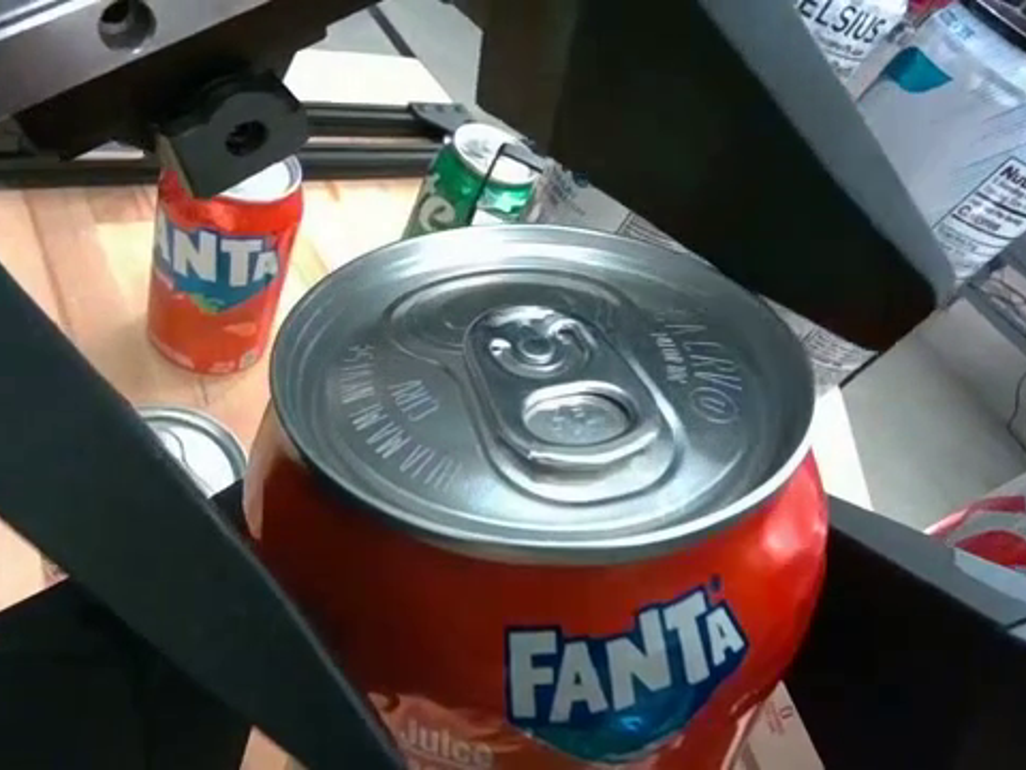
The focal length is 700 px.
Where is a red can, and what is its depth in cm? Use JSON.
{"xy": [227, 234], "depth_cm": 30.5}
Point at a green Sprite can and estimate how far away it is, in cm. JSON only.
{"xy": [479, 182], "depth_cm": 38.8}
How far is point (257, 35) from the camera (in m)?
0.096
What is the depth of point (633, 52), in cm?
7.8
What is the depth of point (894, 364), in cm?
244.2
